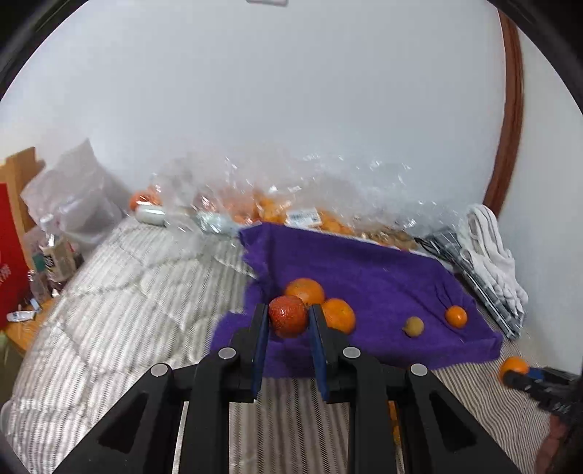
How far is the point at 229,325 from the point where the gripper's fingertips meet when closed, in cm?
5.3

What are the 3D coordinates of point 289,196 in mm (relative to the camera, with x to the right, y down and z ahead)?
(3, -95, 374)

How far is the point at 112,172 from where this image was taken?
1.284 ft

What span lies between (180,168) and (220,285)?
0.660ft

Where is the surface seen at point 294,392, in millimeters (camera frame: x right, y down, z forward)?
(5, 114, 158)

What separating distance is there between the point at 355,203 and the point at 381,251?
0.114m

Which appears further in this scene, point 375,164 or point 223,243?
point 375,164

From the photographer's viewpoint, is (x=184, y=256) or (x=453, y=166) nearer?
(x=184, y=256)

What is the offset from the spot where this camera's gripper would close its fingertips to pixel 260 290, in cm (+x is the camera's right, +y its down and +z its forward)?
(-2.5, 0.0, 7.1)

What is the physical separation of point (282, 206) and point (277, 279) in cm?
15.4

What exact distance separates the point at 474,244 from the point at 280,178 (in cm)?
46.0

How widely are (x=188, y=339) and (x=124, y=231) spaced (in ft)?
0.743

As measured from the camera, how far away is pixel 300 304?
0.116 meters

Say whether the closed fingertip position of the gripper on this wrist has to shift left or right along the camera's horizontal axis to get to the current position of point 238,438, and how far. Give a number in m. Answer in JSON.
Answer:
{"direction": "left", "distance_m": 0.035}

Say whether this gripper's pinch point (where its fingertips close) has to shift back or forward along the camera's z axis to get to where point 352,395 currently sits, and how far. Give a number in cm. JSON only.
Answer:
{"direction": "back", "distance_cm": 6.7}

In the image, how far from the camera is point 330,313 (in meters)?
0.201

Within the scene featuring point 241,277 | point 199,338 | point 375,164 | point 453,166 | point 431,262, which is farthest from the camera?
point 453,166

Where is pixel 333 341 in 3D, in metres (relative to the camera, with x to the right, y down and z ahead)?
(0.018, 0.036, 0.084)

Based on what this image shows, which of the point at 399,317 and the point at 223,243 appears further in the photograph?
the point at 223,243

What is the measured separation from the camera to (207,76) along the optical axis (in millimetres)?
322

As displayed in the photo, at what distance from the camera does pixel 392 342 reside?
0.701ft

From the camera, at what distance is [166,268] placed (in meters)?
0.244

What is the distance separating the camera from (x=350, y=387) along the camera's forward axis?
64mm

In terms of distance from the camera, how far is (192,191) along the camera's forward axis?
12.67 inches

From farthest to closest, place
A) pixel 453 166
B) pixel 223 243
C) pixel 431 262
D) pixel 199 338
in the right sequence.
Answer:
pixel 453 166, pixel 431 262, pixel 223 243, pixel 199 338

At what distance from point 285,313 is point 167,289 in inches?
6.72

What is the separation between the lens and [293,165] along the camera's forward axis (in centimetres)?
40.8
